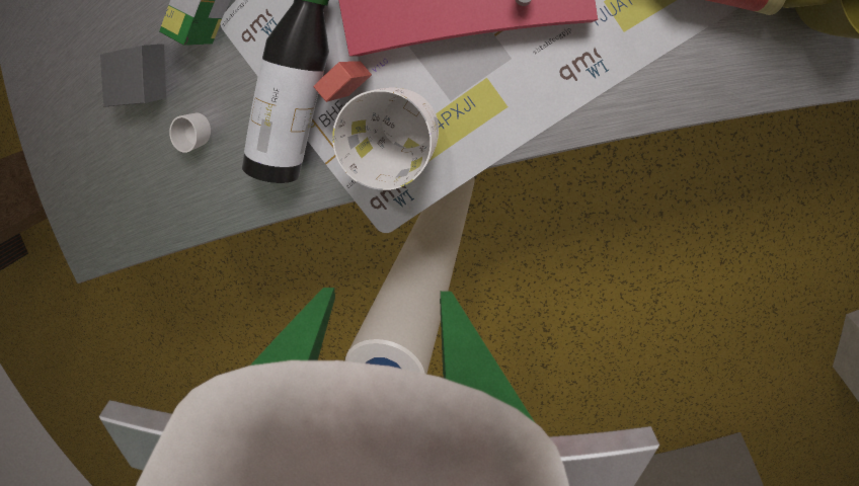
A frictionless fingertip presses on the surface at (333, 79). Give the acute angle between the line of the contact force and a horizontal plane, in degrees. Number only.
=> 90
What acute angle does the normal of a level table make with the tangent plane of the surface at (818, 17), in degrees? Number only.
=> 4
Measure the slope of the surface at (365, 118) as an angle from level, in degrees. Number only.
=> 79
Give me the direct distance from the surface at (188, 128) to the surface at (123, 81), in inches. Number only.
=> 4
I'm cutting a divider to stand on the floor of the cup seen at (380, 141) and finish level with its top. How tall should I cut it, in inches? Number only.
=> 3
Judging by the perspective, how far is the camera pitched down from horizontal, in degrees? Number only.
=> 64
